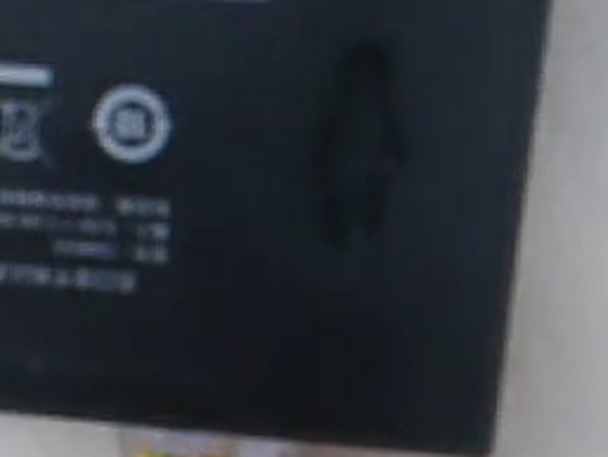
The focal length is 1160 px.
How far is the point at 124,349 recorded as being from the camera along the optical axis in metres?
0.100

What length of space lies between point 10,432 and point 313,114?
0.212 ft

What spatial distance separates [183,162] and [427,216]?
0.021m

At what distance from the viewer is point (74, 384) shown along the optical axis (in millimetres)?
101

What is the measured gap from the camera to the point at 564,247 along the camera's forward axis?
132mm

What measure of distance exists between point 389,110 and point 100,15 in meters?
0.024

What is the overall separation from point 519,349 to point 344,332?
41 mm

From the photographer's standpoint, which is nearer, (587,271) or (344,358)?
(344,358)

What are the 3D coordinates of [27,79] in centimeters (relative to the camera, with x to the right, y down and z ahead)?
(-2.3, -1.2, 9.5)

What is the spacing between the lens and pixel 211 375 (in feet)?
0.326

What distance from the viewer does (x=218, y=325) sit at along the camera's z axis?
98 millimetres

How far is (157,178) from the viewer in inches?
3.79

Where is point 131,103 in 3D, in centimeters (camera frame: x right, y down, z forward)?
(-1.4, -1.0, 9.5)

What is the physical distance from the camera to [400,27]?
0.308 feet

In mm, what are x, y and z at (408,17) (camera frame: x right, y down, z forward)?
(8, -16, 94)

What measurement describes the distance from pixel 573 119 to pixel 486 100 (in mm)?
36

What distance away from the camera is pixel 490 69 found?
0.095 m

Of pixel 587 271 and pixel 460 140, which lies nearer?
pixel 460 140

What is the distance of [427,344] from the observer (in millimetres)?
100

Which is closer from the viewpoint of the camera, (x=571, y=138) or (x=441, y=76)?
(x=441, y=76)
